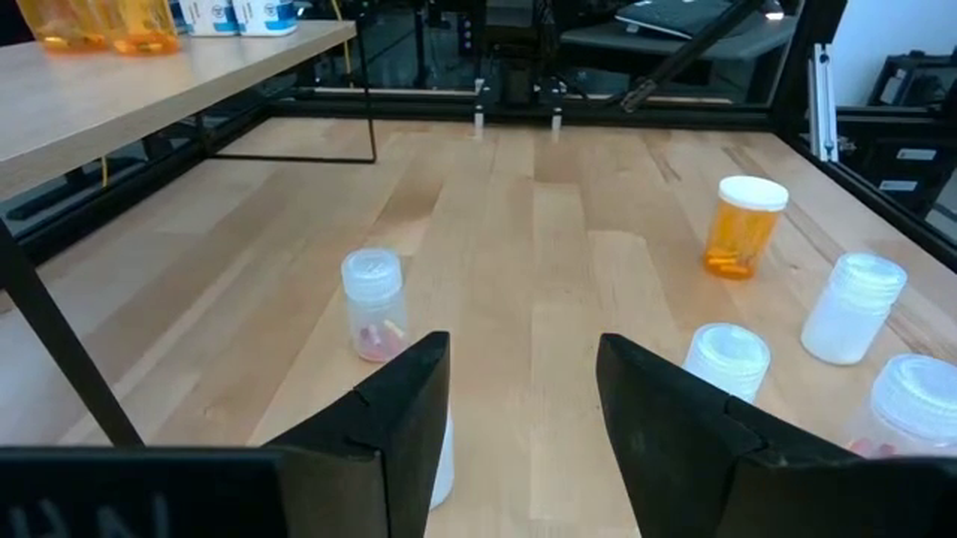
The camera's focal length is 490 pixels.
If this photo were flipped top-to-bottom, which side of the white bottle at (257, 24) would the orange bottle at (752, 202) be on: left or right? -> right
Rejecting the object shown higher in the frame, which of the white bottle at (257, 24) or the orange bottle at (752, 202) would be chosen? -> the orange bottle
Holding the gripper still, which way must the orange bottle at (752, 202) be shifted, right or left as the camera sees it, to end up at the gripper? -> left
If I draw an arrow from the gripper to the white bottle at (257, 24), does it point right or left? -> left
